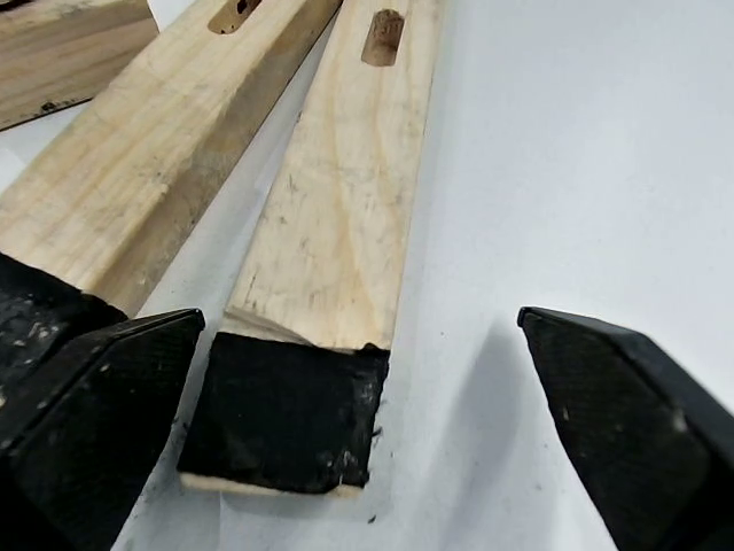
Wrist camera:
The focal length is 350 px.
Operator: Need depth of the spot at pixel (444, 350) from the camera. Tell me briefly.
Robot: 10.6 cm or so.
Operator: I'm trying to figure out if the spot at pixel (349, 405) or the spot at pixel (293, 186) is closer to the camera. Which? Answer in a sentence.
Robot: The spot at pixel (349, 405) is nearer the lens.
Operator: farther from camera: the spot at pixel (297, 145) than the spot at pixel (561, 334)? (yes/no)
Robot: yes
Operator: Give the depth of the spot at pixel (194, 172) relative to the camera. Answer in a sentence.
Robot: I'd say 10.6 cm.
